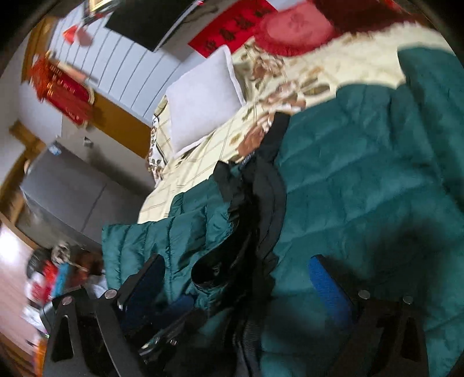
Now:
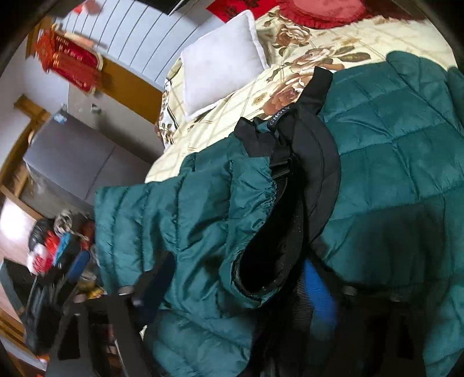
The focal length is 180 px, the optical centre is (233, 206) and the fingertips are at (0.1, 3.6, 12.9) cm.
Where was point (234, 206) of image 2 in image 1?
[208, 240]
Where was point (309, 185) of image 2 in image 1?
[262, 219]
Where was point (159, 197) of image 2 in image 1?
[155, 235]
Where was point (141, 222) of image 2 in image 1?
[143, 253]
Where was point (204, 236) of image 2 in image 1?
[190, 262]
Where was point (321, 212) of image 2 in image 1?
[271, 237]
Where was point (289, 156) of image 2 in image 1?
[243, 200]
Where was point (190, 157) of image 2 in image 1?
[178, 197]
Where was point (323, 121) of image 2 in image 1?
[277, 166]
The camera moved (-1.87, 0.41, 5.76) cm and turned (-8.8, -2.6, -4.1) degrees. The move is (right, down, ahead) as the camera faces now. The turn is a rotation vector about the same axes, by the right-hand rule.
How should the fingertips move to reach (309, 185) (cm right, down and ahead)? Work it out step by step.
In image 1: (262, 219)
Lens distortion: too large to triangulate
Estimated depth ≈ 12.6 cm
Right of the camera ≈ 5.7 cm
Down from the camera ≈ -1.5 cm
From the fingertips = (right, down, depth) − fingertips = (5.7, -1.5, 12.6) − (0.1, 3.6, 12.9) = (5.6, -5.1, -0.3) cm
Between the fingers? no
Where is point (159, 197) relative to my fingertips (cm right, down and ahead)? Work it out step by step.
In image 1: (155, 235)
Lens distortion: small
Without the rotation = (155, 235) rotated by (8.8, 2.6, 4.1) degrees = (164, 202)
Disparity in x = 164 − 159 = 5 px, too small to triangulate
Estimated depth ≈ 16.8 cm
Right of the camera ≈ -7.4 cm
Down from the camera ≈ -0.8 cm
From the fingertips = (right, down, depth) − fingertips = (-7.4, -0.8, 16.8) − (0.1, 3.6, 12.9) = (-7.5, -4.4, 3.9) cm
Between the fingers? no
